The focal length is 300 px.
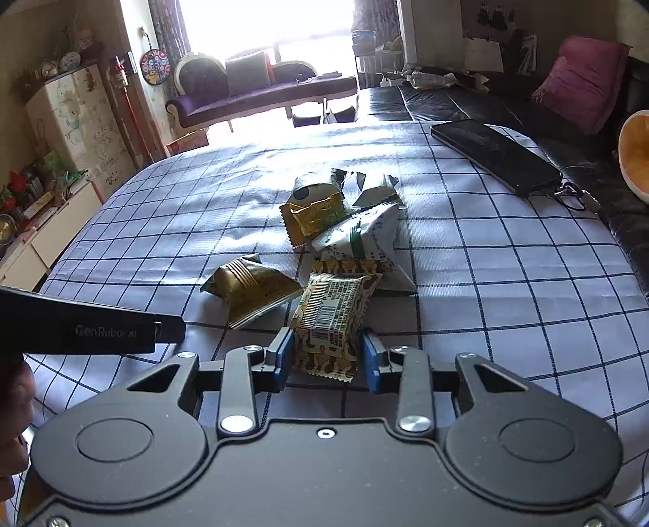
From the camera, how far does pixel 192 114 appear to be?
2.118 meters

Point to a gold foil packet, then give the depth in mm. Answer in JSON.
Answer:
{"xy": [312, 213], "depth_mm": 206}

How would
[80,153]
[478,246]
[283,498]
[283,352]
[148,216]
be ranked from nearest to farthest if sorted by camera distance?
[283,498]
[283,352]
[478,246]
[148,216]
[80,153]

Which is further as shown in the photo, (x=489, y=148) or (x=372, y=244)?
(x=489, y=148)

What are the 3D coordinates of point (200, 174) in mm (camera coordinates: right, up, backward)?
(-166, 117, -358)

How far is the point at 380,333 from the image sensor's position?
0.540ft

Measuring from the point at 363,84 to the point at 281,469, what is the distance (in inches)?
99.99

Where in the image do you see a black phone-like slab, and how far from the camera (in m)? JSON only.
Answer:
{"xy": [494, 154], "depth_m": 0.268}

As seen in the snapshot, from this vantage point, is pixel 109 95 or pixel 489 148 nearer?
pixel 489 148

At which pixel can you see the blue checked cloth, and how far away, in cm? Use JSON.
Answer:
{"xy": [506, 283], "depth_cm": 17.1}

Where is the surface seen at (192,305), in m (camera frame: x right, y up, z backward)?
(-0.097, -0.030, -0.201)

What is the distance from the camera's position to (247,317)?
16.6 centimetres

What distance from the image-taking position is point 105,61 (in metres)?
1.529

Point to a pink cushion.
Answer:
[580,81]

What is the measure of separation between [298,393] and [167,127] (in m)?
2.749

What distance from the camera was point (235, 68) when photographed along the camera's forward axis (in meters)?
2.165

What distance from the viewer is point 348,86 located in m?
2.125

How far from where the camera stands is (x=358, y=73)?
213.5cm

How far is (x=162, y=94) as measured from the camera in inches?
79.92

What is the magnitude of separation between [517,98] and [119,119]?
2931mm

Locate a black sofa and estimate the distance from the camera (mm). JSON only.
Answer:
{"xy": [446, 106], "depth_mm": 1189}

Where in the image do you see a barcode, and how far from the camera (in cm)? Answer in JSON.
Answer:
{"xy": [331, 320], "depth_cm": 12.7}

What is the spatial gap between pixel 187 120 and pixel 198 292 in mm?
2537
